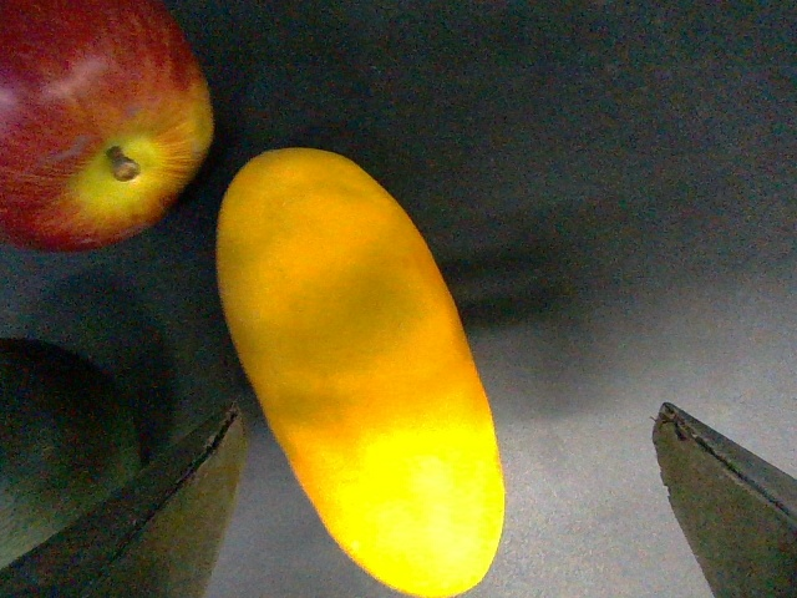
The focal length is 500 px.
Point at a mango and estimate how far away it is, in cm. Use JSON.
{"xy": [355, 361], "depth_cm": 10.8}
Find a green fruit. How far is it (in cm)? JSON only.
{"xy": [50, 436], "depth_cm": 11.7}
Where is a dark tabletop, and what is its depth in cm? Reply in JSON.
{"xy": [648, 187], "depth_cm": 15.2}
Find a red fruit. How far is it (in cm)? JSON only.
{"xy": [87, 112], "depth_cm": 10.2}
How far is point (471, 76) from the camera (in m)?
0.157
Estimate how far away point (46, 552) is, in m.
0.064
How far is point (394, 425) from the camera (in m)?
0.108
